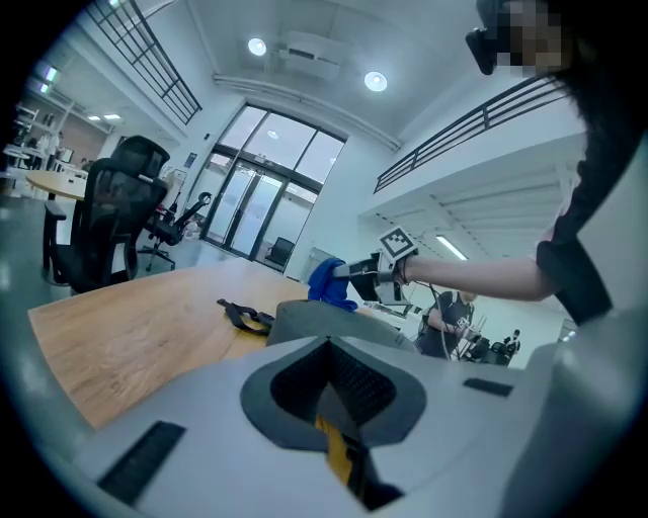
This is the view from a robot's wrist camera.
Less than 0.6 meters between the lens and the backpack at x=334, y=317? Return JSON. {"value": true}
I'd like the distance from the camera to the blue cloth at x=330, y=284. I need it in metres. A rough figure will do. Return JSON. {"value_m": 0.4}
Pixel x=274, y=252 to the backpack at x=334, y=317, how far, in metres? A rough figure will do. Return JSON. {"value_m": 3.8}
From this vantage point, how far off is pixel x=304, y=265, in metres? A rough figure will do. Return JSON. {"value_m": 3.9}
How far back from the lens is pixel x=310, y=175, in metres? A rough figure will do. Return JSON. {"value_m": 4.0}
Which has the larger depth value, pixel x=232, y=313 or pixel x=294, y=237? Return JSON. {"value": "pixel x=294, y=237"}
